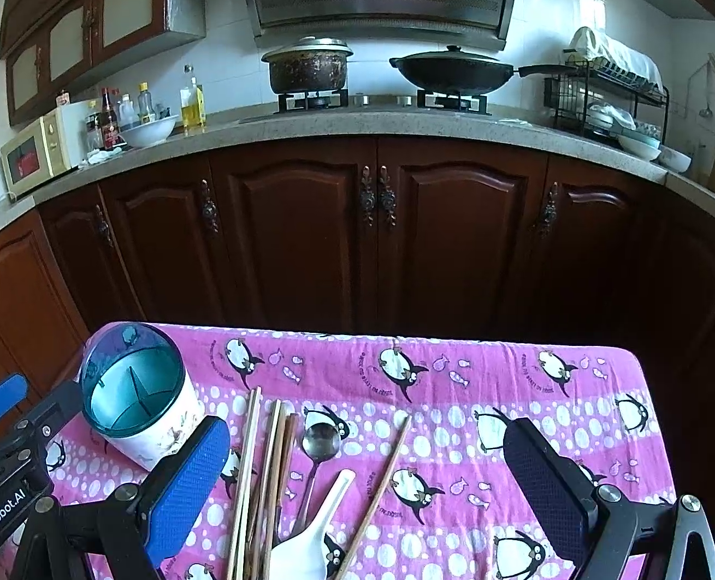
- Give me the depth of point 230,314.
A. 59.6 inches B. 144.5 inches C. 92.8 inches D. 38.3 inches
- D
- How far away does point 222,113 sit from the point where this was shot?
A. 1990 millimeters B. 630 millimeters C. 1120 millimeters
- C
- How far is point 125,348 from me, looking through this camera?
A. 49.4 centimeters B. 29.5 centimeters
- B
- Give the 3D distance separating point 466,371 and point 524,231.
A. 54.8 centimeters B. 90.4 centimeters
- A
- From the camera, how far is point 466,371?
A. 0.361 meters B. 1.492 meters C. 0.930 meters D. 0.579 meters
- A
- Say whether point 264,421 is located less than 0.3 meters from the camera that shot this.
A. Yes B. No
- B
